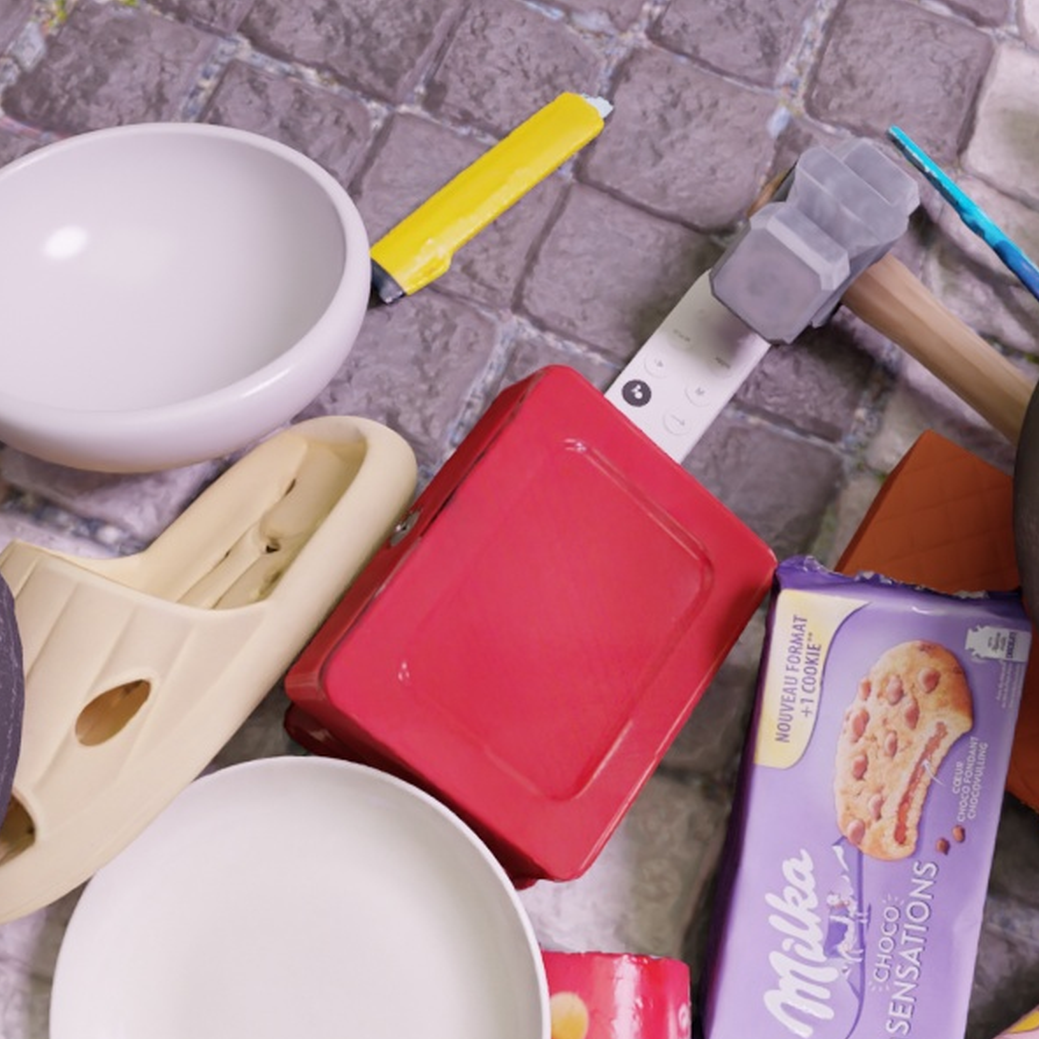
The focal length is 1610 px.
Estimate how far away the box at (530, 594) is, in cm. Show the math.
Opposite edges: (587, 379), (312, 753)
Physical size across the line of sight: about 17.3 cm
Size in the image = sqrt((587 - 312)^2 + (753 - 379)^2) = 464 px
Depth = focal length * physical size / size in the image = 1610 * 17.3 / 464 = 60.0 cm
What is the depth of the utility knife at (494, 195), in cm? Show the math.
Opposite edges: (371, 291), (598, 97)
Physical size across the line of sight: about 13.4 cm
Size in the image = sqrt((598 - 371)^2 + (291 - 97)^2) = 299 px
Depth = focal length * physical size / size in the image = 1610 * 13.4 / 299 = 72.2 cm
